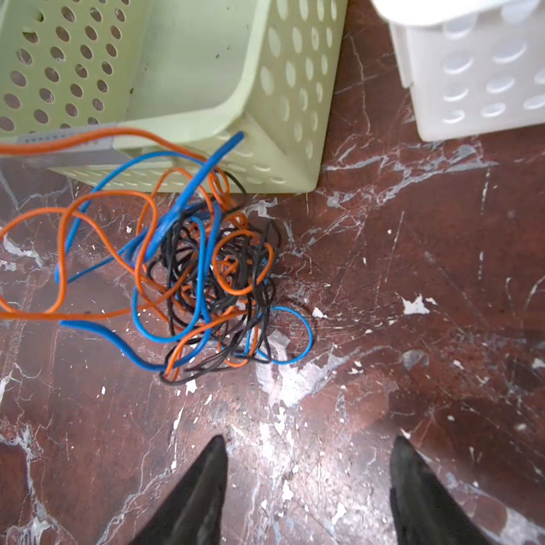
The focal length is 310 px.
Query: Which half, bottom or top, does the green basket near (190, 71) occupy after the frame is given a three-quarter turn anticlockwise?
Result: top
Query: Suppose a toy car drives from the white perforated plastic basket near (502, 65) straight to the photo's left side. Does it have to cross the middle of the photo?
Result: yes
